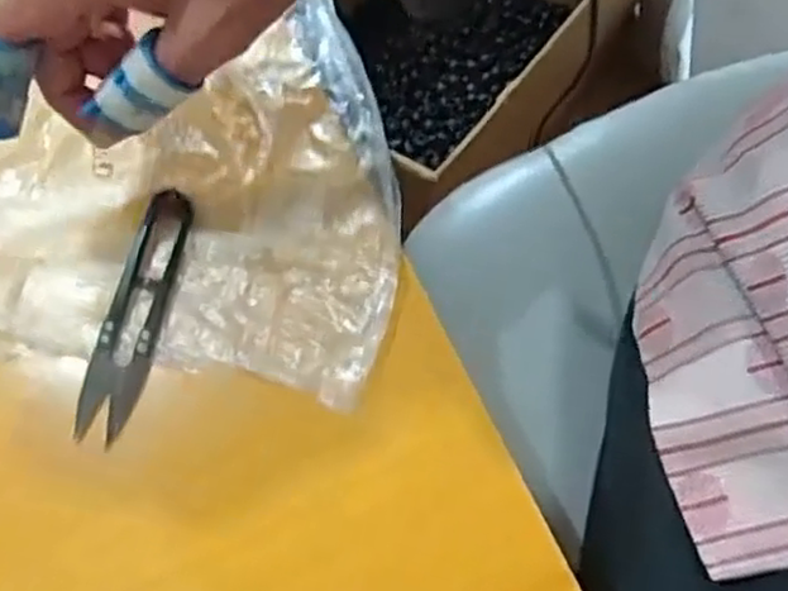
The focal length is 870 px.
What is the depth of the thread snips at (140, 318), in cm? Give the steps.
Endpoints: (165, 190), (82, 441)
Actual span ≈ 10.6 cm
Span in pixels = sqrt((165 - 82)^2 + (441 - 190)^2) = 264 px
Distance from the camera = focal length * actual span / span in pixels = 870 * 10.6 / 264 = 34.9 cm
